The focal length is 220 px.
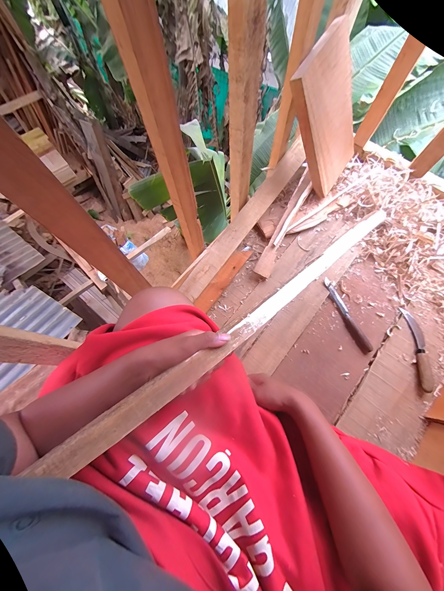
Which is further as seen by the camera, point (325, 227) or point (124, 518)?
point (325, 227)

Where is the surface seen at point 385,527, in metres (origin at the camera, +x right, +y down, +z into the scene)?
(0.215, 0.305, 0.290)

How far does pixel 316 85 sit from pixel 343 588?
873mm

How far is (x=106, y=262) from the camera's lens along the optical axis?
1.296 ft

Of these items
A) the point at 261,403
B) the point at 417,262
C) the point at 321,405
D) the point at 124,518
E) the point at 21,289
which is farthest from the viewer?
the point at 21,289

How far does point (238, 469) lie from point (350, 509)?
0.529 feet

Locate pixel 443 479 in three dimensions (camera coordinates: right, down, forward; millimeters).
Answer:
(363, 303, 362)

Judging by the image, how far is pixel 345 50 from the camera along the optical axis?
1.693ft

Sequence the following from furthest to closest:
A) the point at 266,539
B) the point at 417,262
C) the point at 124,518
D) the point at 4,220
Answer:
the point at 4,220, the point at 417,262, the point at 266,539, the point at 124,518

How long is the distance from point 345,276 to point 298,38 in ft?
1.80

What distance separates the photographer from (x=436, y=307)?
0.59 metres

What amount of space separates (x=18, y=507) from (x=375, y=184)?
0.97 m

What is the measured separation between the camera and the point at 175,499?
1.033 feet

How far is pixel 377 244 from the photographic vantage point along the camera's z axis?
651 mm

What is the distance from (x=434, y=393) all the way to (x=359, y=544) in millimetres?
421

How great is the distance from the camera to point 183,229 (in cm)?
53.2

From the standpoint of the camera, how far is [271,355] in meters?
0.58

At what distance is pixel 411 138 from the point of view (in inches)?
46.17

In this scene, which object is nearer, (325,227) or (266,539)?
(266,539)

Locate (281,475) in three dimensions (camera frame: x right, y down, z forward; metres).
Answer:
(0.096, 0.293, 0.359)

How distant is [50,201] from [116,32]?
7.69 inches

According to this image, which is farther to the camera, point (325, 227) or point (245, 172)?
point (325, 227)

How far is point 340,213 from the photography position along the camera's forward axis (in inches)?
27.46
